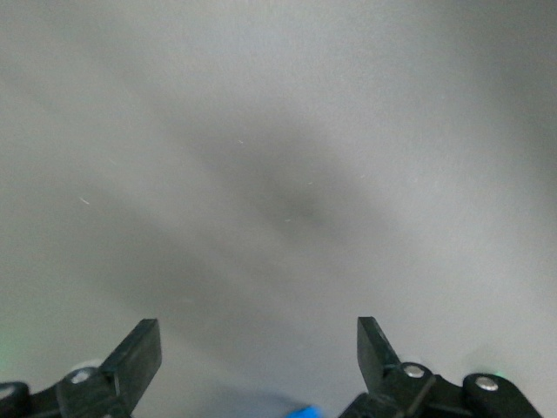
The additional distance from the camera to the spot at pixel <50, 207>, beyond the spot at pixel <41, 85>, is 5.1 cm.
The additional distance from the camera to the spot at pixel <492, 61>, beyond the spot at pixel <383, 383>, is 19.0 cm.
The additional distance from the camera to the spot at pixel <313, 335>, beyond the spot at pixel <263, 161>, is 9.7 cm.
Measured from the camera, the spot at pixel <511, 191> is 34.5 cm away.
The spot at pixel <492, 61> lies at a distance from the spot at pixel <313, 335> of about 35.0 cm.
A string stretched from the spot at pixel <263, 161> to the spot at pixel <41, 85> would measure 21.0 cm.
